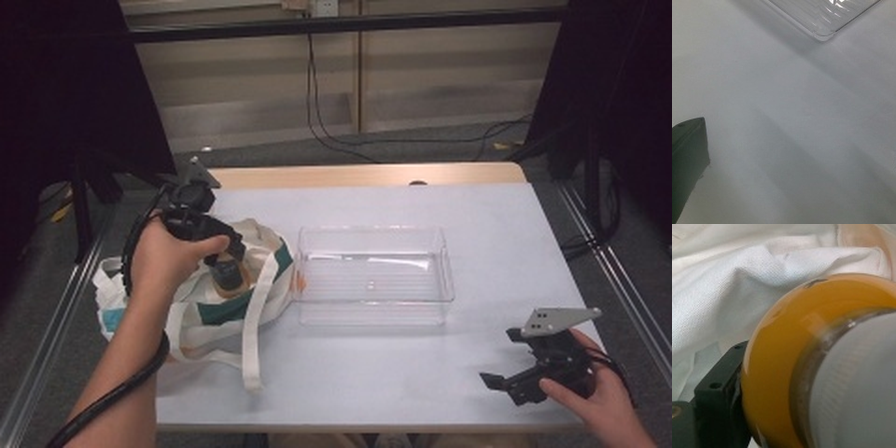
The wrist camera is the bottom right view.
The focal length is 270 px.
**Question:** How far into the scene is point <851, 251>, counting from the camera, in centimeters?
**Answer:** 17.4

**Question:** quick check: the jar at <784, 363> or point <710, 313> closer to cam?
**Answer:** jar at <784, 363>

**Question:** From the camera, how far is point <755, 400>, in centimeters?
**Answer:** 8.5

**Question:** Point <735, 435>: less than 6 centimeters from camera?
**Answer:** nope

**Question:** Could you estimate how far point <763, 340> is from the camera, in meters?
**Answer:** 0.085

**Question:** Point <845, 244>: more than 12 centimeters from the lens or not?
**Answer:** yep

